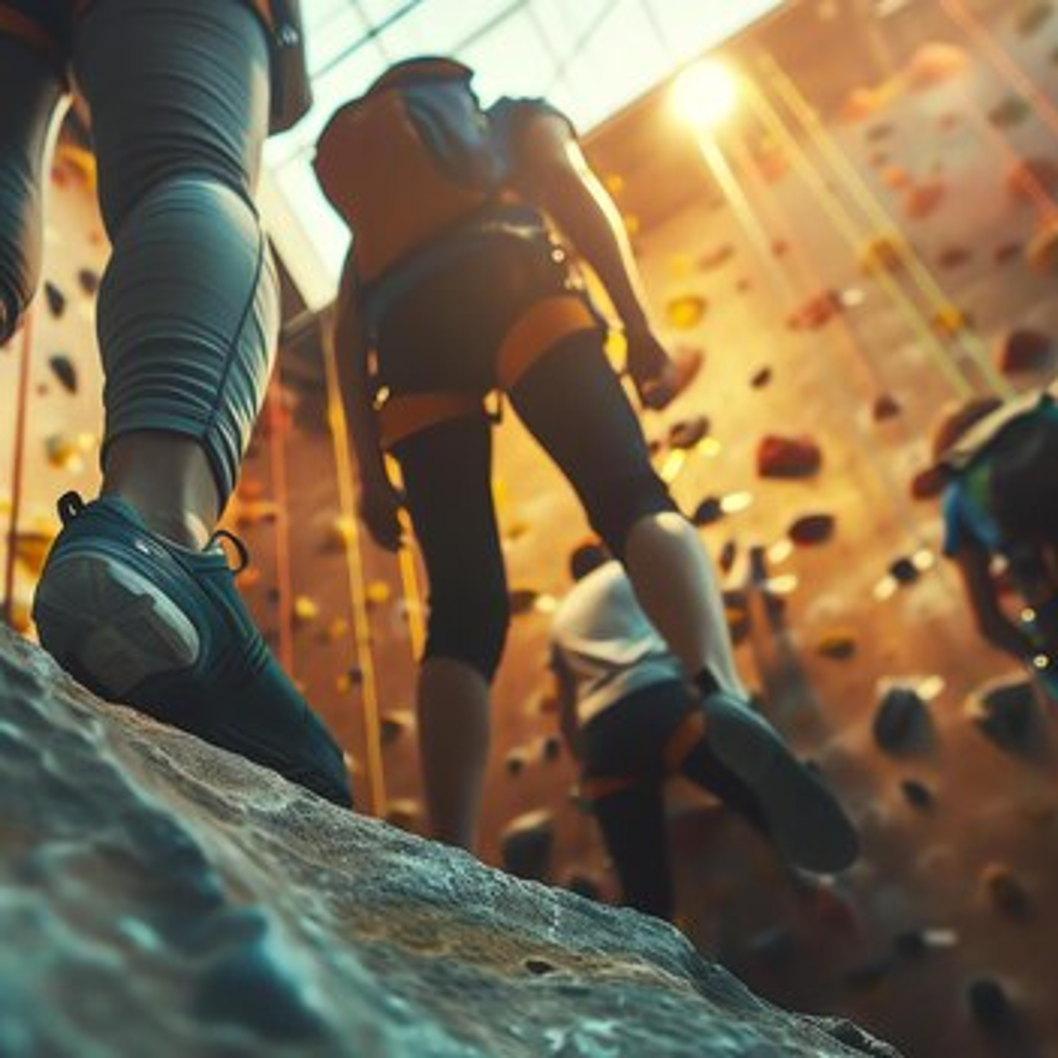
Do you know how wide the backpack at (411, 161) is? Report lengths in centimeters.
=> Best guess: 30 cm.
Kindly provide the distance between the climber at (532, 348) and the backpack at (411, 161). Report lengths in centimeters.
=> About 42 cm apart.
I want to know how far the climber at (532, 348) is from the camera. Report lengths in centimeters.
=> 201 cm from the camera.
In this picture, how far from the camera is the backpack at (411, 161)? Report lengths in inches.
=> Somewhere near 87 in.
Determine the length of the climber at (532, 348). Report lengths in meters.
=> It's about 1.43 m long.
